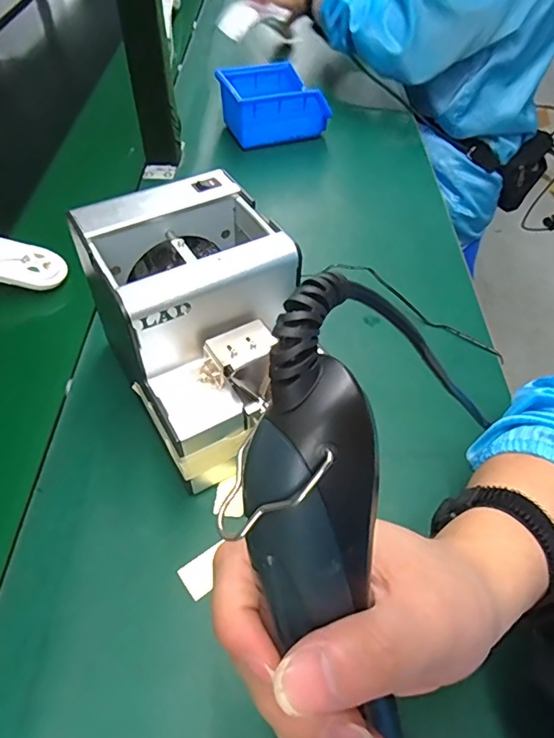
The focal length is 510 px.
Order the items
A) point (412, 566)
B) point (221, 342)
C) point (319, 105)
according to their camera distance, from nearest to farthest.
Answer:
point (412, 566) < point (221, 342) < point (319, 105)

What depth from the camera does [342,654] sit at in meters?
0.144

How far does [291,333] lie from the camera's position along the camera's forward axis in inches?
5.39

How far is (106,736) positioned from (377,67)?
0.865 meters

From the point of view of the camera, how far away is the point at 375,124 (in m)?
0.786

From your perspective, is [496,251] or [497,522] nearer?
[497,522]

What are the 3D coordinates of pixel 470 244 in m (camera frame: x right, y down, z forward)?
(0.404, -0.259, 1.065)

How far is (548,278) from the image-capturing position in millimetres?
1730

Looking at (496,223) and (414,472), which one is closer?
(414,472)

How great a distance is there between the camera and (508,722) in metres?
0.294

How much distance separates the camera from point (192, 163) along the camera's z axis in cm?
69.3

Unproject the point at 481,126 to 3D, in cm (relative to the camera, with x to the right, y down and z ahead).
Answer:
(36.4, -43.2, 90.7)

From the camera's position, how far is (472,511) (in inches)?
10.03

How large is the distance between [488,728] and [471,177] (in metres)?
0.907

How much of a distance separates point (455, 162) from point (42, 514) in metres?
0.903

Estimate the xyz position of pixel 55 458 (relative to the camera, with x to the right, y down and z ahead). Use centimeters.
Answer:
(-17.2, 6.9, 39.5)

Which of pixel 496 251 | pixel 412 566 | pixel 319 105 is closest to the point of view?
pixel 412 566

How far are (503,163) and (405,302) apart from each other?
628mm

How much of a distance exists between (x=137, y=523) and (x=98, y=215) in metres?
0.220

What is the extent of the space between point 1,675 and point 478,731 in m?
0.281

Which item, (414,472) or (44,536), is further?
(414,472)

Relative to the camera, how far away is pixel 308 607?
155 mm

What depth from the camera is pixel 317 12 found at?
0.819 m
